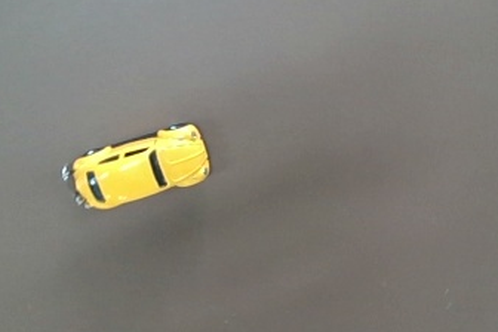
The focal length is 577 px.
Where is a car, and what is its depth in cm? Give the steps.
Location: (140, 166)
Edges: (72, 187), (206, 149)
Size in the image = √((206 − 72)² + (187 − 149)²) = 139 px
Actual size ≈ 11.0 cm
Distance = focal length × actual size / size in the image = 577 × 11.0 / 139 = 45.7 cm
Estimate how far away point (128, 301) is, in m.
0.505
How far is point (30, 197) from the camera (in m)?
0.466
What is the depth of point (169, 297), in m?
0.508
